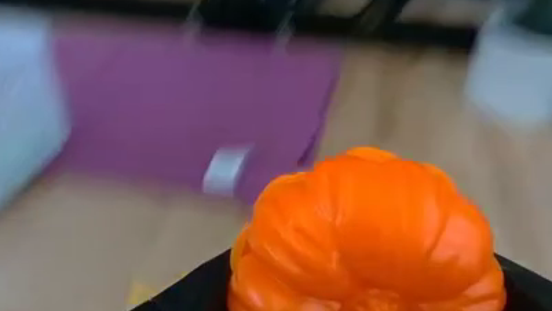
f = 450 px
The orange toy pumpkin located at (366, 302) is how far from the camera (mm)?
Its depth is about 76 millimeters.
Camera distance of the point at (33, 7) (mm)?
Roughly 607 millimeters from the viewpoint.
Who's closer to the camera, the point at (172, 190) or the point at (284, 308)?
Going with the point at (284, 308).
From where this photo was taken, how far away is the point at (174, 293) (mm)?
It's 79 millimeters away.
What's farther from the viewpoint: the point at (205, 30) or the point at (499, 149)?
The point at (205, 30), it's more distant.
